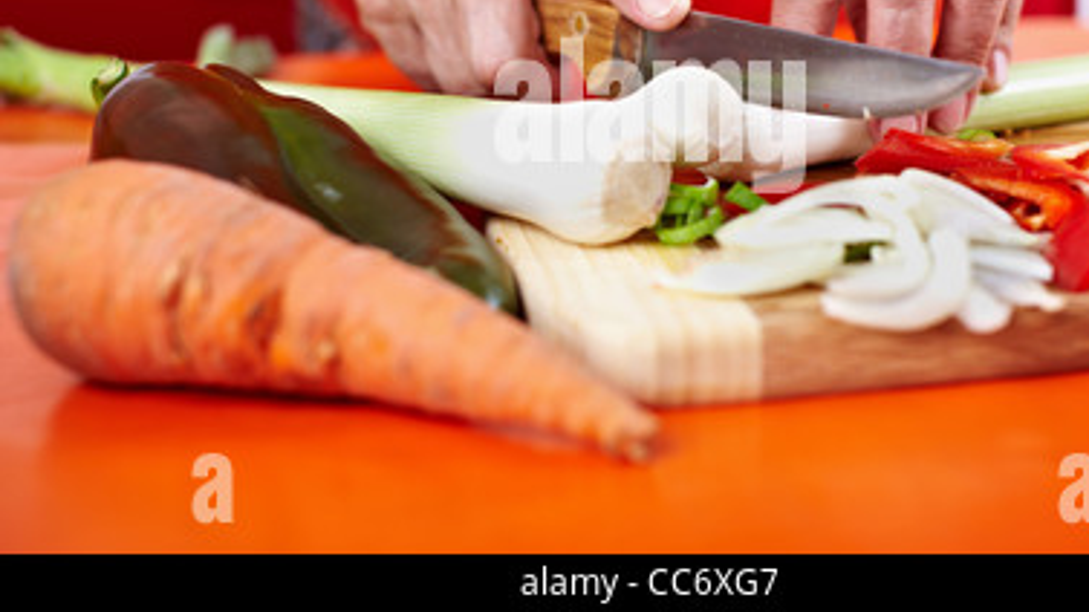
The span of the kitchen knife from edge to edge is 0.034 metres.
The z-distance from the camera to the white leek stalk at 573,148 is 0.979 metres.
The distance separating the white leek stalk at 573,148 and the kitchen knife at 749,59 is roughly 0.105 metres.
